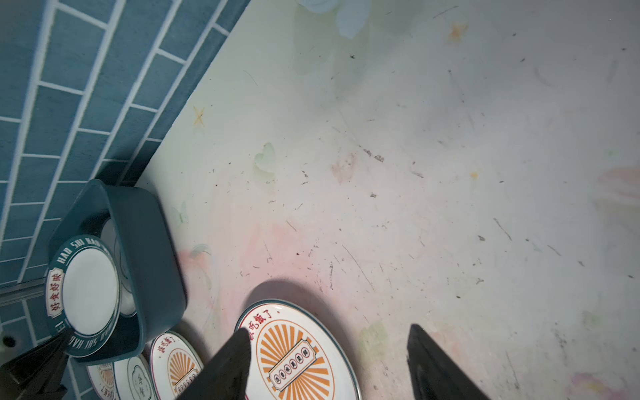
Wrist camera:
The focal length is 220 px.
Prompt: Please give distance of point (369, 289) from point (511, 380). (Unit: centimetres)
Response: Roughly 12.2 centimeters.

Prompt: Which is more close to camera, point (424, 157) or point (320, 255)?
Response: Point (424, 157).

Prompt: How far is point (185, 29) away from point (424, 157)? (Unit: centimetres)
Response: Roughly 31.6 centimeters.

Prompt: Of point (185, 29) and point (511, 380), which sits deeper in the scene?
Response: Point (185, 29).

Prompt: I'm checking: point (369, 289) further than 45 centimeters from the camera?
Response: No.

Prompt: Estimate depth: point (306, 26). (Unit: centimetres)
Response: Roughly 23.1 centimeters.

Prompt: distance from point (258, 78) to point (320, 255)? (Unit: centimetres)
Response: Roughly 20.6 centimeters.

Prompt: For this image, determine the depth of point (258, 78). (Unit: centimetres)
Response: Roughly 26.5 centimeters.

